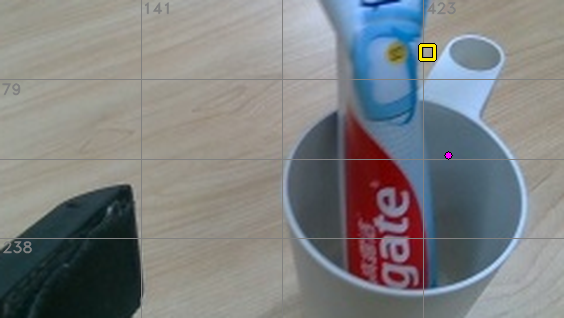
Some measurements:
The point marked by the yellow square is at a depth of 339 mm.
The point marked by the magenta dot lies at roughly 187 mm from the camera.
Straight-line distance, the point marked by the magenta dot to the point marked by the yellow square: 170 mm.
